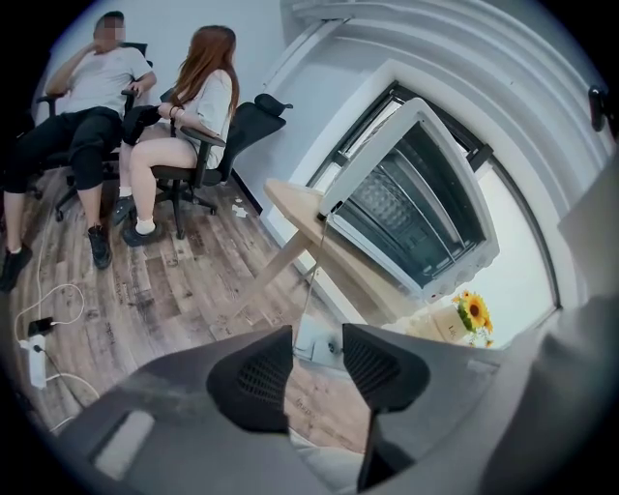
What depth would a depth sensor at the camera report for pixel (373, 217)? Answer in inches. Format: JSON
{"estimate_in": 17.0}
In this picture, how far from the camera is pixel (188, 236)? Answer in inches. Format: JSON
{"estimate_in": 31.5}
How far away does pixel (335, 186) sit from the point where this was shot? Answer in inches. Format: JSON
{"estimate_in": 9.0}
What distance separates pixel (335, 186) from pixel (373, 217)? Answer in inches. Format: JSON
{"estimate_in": 10.1}
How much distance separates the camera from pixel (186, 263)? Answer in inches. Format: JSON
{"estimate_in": 27.2}
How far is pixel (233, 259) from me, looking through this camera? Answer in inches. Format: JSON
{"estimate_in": 36.2}
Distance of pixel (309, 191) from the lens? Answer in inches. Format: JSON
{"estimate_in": 14.8}
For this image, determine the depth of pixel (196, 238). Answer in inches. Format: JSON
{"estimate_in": 32.9}
